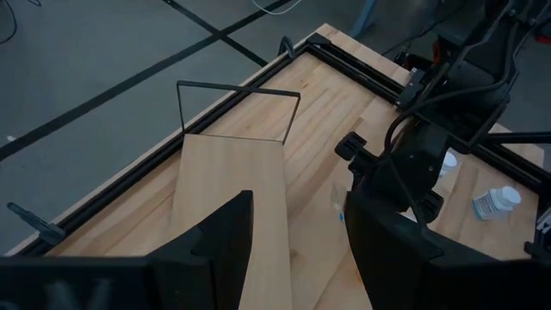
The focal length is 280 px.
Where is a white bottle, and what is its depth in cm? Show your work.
Pixel: (494, 203)
Edges: (494, 188), (500, 218)
Size in pixels = sqrt((500 - 494)^2 + (218 - 188)^2) = 31 px
Physical size: about 6.7 cm
Depth = focal length * physical size / size in pixels = 280 * 6.7 / 31 = 60.5 cm
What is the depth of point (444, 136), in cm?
31.2
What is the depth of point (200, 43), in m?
2.085
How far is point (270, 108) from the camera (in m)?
0.687
